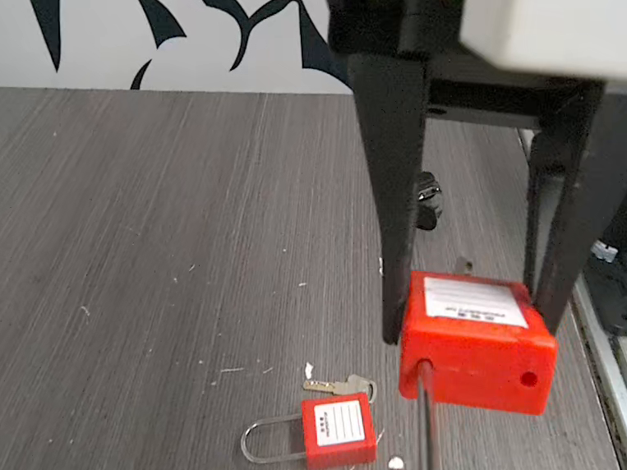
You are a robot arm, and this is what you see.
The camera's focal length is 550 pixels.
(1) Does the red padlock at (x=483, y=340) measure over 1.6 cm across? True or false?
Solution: true
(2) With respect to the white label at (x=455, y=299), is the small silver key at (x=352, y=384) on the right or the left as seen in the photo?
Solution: left
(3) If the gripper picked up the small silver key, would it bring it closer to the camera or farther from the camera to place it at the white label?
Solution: closer
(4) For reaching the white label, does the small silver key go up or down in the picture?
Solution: up
